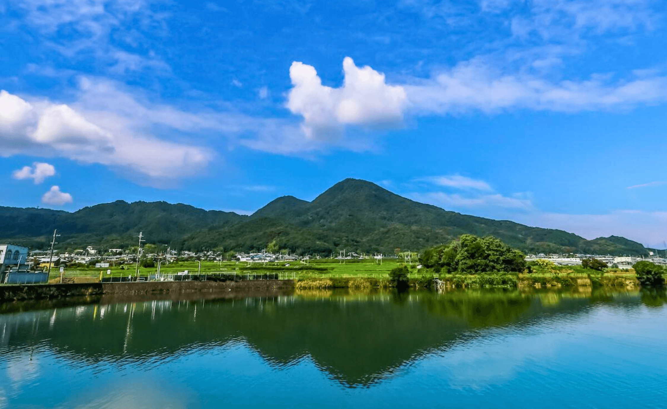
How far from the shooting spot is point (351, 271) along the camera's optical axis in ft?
230

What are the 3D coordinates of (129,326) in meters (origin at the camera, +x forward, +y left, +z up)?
(26.42, 15.52, -9.24)

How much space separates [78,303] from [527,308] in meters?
46.2

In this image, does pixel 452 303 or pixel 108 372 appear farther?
pixel 452 303

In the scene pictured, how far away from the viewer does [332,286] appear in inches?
2196

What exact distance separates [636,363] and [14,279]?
187ft

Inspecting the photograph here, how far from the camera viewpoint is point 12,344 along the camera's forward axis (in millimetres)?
20312

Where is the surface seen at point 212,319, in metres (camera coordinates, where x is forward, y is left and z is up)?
(30.16, 10.47, -9.96)

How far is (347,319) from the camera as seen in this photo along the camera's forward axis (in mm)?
29703

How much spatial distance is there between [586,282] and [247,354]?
204 feet

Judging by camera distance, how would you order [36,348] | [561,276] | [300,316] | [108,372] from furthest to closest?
[561,276] > [300,316] > [36,348] > [108,372]

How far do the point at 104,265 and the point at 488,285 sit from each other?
79.0 meters

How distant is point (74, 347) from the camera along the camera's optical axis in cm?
2014

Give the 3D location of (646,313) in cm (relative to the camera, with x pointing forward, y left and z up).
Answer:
(3192, -2868, -1000)

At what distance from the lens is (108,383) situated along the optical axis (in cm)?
1472

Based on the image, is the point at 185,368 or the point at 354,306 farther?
the point at 354,306

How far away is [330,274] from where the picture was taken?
2522 inches

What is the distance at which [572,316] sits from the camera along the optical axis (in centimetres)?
3044

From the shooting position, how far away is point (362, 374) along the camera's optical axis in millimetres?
16578

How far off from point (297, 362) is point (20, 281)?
4138 centimetres

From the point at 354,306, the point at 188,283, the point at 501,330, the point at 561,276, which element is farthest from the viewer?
the point at 561,276

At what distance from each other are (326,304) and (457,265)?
37.9m

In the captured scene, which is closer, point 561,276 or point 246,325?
point 246,325
